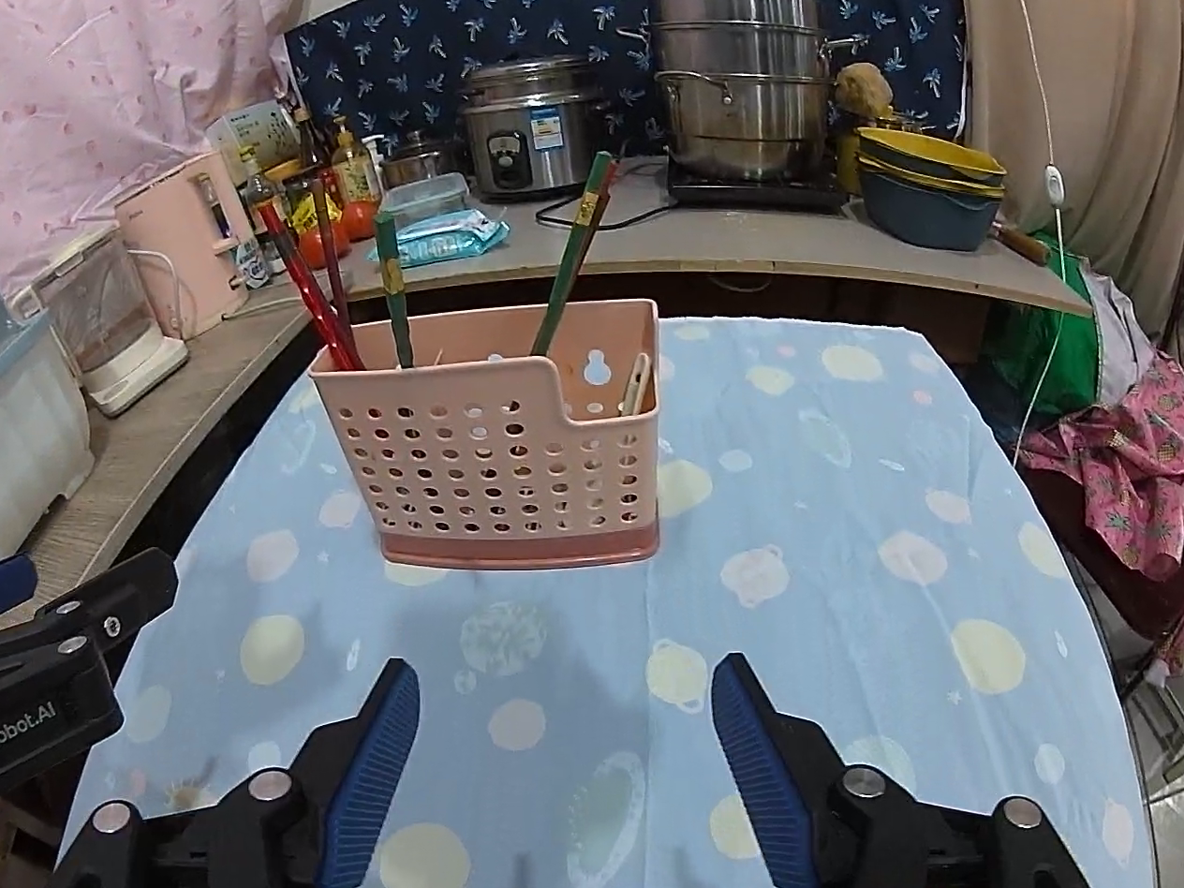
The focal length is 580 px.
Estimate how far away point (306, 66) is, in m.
0.926
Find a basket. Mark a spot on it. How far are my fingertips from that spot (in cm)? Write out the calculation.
Where the fingertips would meet: at (570, 685), depth ≈ 12.9 cm
Basket: at (492, 455), depth ≈ 30.8 cm
Ahead = object depth - fingertip depth = 30.8 - 12.9 = 17.9 cm
Right of the fingertips ≈ -4.0 cm
Down from the fingertips ≈ -7.4 cm
Total distance = √(ahead² + right² + down²) = √(17.9² + (-4.0)² + (-7.4)²) = 19.8 cm
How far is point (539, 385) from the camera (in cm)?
27.4
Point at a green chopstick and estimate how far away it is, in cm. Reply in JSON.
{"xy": [387, 252], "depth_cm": 20.3}
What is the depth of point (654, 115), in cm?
98.3
